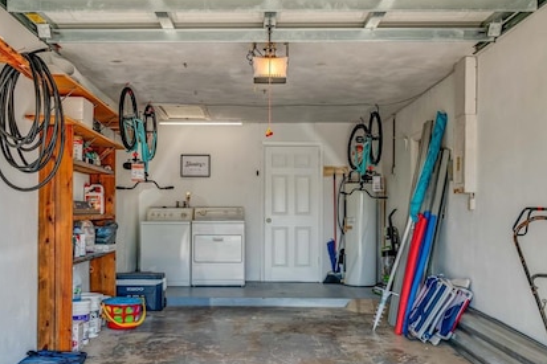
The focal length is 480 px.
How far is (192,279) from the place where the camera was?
644 centimetres

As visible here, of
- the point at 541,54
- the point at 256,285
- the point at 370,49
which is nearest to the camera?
the point at 541,54

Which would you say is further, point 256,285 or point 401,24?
point 256,285

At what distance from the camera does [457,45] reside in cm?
394

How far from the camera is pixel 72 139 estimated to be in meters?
3.77

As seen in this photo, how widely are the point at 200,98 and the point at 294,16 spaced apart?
2.40 meters

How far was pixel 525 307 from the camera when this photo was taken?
3203mm

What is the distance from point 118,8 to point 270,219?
445cm

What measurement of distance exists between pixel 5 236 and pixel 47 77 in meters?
1.07

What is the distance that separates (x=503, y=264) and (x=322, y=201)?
3850 millimetres

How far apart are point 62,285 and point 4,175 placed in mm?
985

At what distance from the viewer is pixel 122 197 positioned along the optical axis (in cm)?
644

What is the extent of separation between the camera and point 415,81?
16.2 feet

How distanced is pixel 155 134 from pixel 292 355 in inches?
124

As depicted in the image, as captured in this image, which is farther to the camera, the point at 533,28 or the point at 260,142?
the point at 260,142

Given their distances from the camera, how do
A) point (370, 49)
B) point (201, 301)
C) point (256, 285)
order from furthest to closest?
point (256, 285) > point (201, 301) > point (370, 49)

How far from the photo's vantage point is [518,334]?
10.6 feet

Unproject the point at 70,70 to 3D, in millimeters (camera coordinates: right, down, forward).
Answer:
(-1507, -823, 3605)

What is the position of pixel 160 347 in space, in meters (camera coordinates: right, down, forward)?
(-0.94, 1.38, 3.93)

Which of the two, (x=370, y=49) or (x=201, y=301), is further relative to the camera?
(x=201, y=301)

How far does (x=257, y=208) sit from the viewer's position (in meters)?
7.22

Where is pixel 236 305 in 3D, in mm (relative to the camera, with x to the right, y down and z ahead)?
(-444, 1471, 5671)

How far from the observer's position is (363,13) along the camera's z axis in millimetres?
3423
